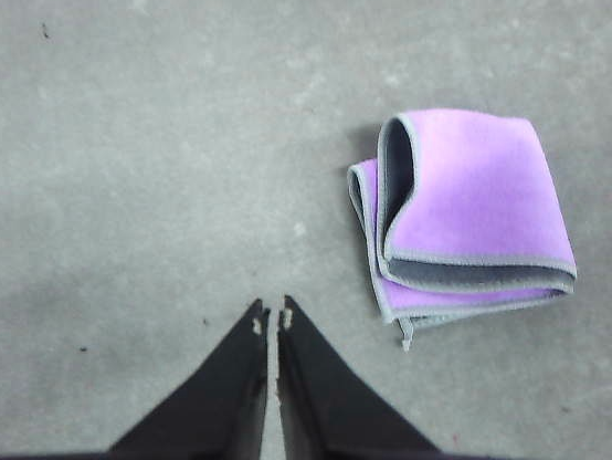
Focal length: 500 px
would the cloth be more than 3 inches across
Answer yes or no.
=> Yes.
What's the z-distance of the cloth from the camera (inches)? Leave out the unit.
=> 13.3
